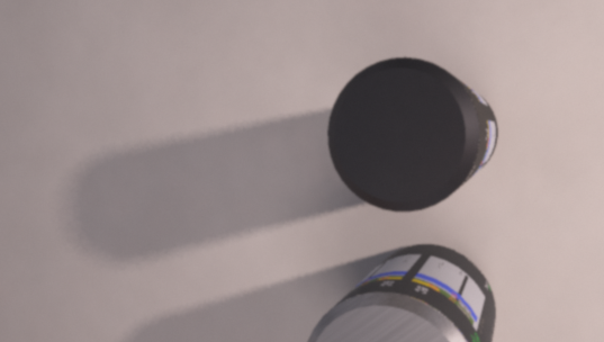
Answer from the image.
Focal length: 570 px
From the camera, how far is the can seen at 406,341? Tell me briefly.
The range from the camera to the can seen at 406,341 is 21.6 cm.
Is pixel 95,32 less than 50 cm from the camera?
yes
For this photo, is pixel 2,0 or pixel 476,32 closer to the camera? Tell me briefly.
Out of pixel 2,0 and pixel 476,32, closest to the camera is pixel 476,32.
